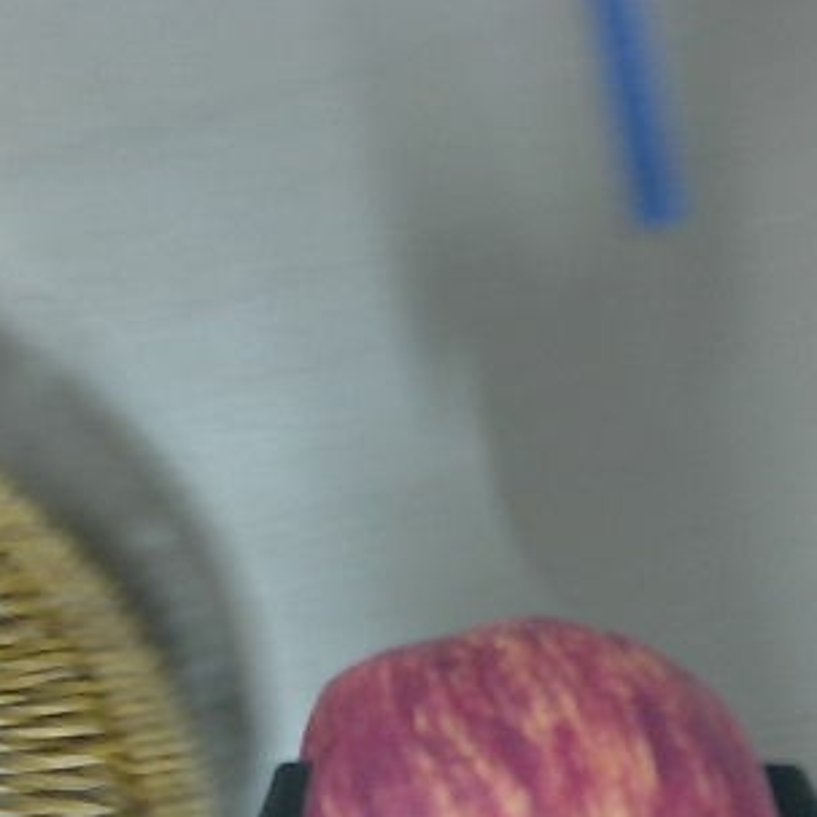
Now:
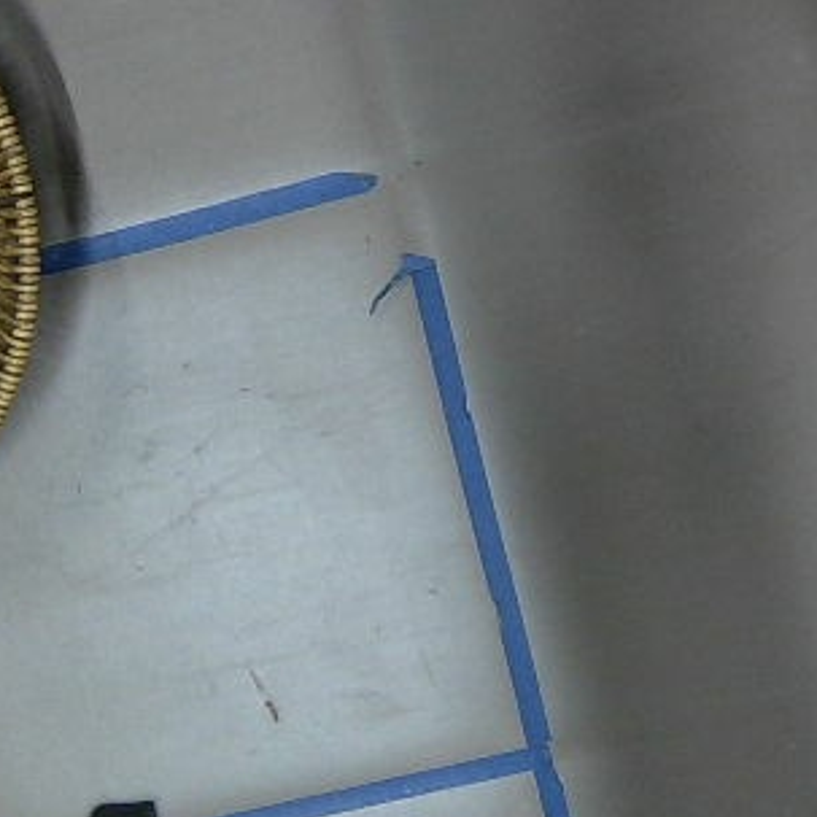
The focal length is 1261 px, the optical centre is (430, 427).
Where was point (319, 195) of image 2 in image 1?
hidden
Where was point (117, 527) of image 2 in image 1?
out of view
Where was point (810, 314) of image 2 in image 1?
out of view
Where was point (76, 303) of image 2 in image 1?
out of view
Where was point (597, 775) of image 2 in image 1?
out of view
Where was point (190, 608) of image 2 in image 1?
out of view
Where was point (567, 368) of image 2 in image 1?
out of view
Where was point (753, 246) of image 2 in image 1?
out of view
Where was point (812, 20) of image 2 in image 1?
out of view
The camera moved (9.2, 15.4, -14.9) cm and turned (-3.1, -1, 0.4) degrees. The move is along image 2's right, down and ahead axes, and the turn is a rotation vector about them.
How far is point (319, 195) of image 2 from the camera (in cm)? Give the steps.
Same point in image 1: hidden, so can't triangulate
Estimated depth ≈ 45.6 cm
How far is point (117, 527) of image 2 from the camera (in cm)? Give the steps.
Same point in image 1: out of view, so can't triangulate
Estimated depth ≈ 48.6 cm
